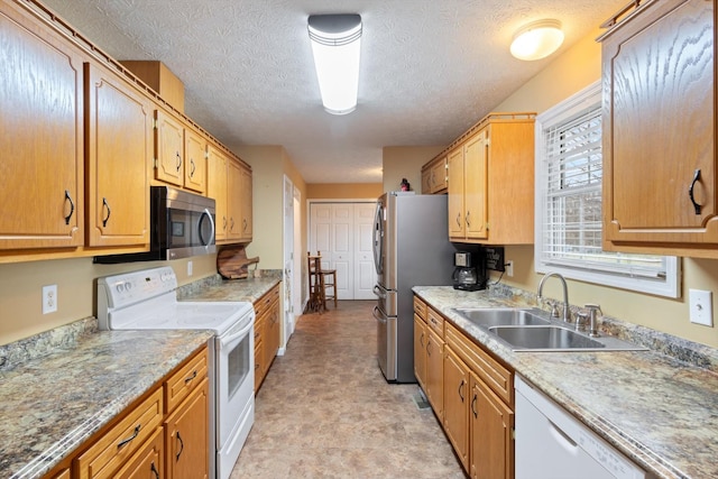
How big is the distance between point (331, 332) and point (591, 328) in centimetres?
363

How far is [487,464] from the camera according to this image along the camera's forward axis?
1567mm

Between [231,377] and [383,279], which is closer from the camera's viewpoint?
[231,377]

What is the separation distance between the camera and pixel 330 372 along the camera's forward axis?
133 inches

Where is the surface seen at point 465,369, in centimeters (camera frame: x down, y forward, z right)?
(71, 184, 58)

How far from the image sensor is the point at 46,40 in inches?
43.8

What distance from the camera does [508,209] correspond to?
229cm

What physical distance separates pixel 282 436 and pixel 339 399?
63cm

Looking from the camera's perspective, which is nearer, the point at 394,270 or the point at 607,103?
the point at 607,103

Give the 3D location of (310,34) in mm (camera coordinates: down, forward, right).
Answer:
(-1046, 1709, -249)

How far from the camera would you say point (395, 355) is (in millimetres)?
3123

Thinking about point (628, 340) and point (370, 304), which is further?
point (370, 304)

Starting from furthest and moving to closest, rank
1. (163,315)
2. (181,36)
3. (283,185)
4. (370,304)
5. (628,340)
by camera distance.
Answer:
(370,304)
(283,185)
(163,315)
(181,36)
(628,340)

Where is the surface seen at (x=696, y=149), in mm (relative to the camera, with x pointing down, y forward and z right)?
(-241, 900, 904)

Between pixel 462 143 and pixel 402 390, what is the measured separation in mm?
2201

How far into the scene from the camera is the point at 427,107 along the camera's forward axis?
9.23ft

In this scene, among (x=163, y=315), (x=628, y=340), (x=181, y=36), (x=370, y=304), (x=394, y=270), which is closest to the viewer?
(x=628, y=340)

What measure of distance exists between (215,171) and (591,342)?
2.80 meters

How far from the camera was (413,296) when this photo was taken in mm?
3062

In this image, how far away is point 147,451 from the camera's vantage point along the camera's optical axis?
3.89 ft

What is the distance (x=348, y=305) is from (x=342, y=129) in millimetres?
3950

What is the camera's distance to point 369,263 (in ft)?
23.0

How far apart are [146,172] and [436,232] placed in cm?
227
